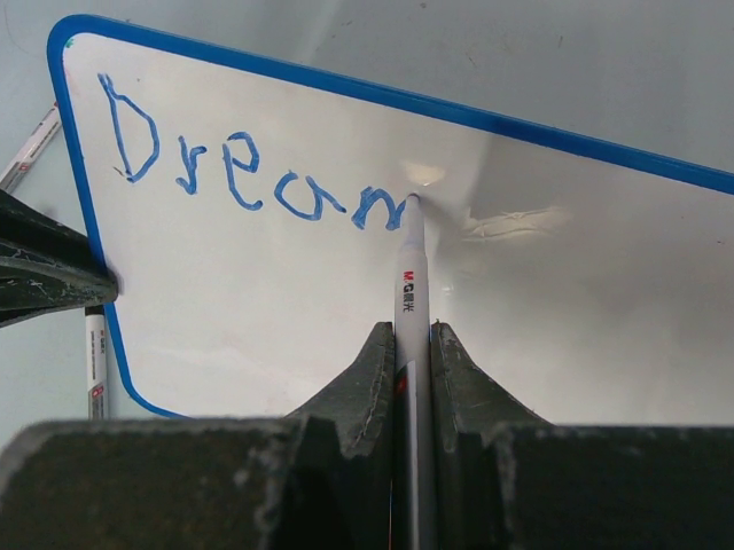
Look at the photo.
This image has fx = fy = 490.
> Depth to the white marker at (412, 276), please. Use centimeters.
About 14.5 cm.
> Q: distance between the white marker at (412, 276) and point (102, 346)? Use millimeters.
About 267 mm.
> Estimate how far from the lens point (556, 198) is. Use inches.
About 6.4 in.
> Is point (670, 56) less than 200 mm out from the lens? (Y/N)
N.
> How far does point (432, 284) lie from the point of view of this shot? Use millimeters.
About 197 mm.
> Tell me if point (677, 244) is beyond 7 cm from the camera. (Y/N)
Y.
